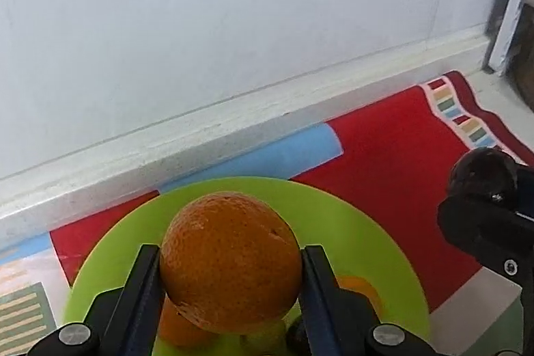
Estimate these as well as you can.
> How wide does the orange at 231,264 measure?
35 mm
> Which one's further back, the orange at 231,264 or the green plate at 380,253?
the green plate
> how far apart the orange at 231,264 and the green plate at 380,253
195 mm
